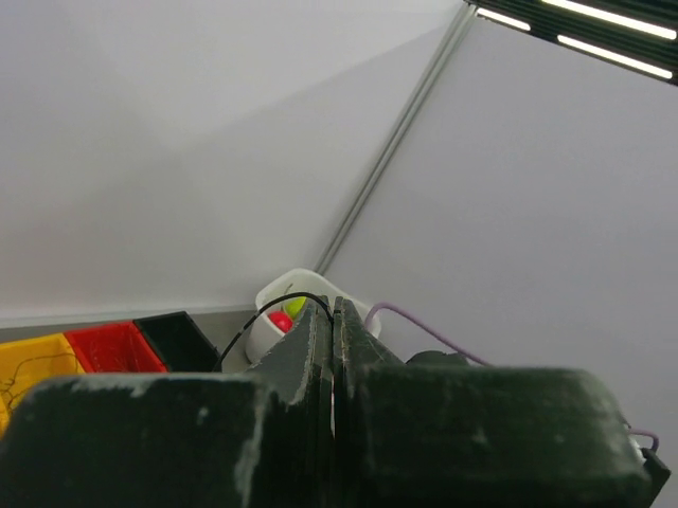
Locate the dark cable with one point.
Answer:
[278, 301]

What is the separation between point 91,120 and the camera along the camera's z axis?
2.155 ft

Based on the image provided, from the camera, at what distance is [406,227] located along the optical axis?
3.641 feet

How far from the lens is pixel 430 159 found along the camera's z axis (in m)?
1.072

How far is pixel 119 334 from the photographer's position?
775 millimetres

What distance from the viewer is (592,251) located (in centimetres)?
82.4

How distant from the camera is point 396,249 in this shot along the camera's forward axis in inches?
44.36

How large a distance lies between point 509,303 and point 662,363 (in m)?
0.289

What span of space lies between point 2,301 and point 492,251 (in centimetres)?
98.8

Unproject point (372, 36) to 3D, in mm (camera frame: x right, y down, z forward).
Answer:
(70, -476, 894)

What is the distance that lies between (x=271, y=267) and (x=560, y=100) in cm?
80.2

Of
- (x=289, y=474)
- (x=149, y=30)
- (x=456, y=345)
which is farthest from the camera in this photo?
(x=456, y=345)

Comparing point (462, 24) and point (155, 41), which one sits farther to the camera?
point (462, 24)

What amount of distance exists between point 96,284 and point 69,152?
11.50 inches

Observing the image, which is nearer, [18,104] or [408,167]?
[18,104]

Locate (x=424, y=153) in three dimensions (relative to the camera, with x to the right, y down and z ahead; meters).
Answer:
(0.219, -0.267, 1.084)

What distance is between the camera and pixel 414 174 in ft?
3.609

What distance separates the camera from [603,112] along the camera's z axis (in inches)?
32.48
